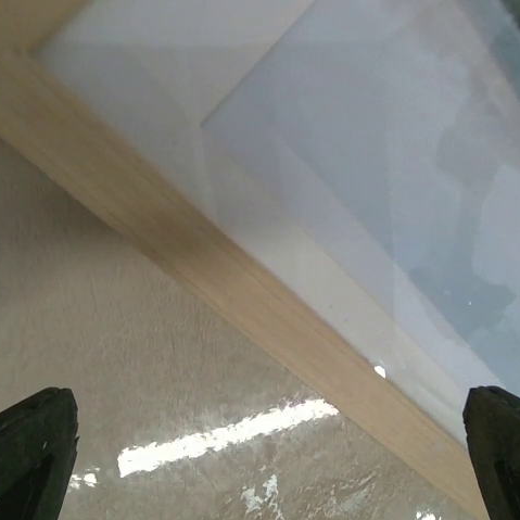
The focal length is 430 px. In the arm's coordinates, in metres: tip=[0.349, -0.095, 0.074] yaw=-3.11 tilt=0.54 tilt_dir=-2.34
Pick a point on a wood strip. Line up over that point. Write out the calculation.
Wood strip: pixel (8, 91)
Where the gripper would land: (203, 345)
Offset right in the image ~ -0.055 m
Offset up in the image ~ 0.082 m
Image right, in the arm's axes = (cos(yaw), sin(yaw)) = (cos(-3.11), sin(-3.11)) = (-1.000, -0.032)
Image up, in the arm's axes = (-sin(yaw), cos(yaw)) = (0.032, -1.000)
Move = offset right * image right + offset up * image up = -0.055 * (-1.000, -0.032) + 0.082 * (0.032, -1.000) = (0.058, -0.080) m
Target = tip + move = (0.349, -0.095) + (0.058, -0.080) = (0.407, -0.175) m
Distance to move = sqrt(0.058**2 + (-0.080)**2) = 0.099 m
Lined up before moving (within 0.02 m)? 0.099 >= 0.02, so no
